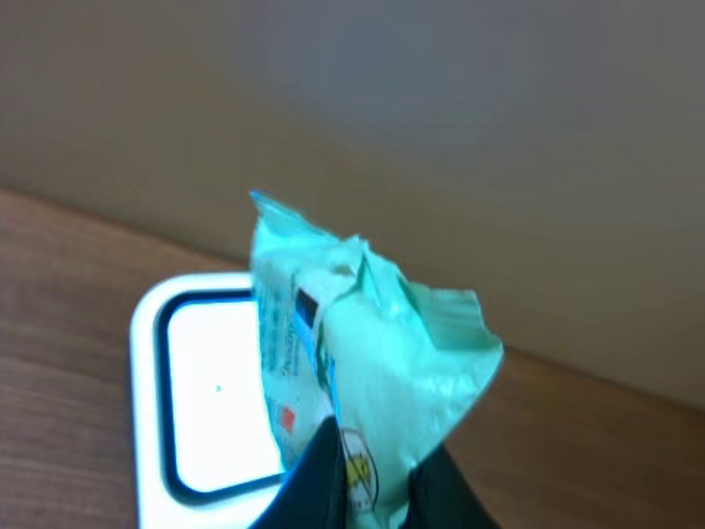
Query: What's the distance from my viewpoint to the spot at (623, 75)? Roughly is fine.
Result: 0.20 metres
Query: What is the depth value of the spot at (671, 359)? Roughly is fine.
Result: 0.39 metres
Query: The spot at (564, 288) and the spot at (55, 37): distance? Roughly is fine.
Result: 0.32 metres
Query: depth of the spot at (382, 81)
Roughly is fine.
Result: 0.21 metres
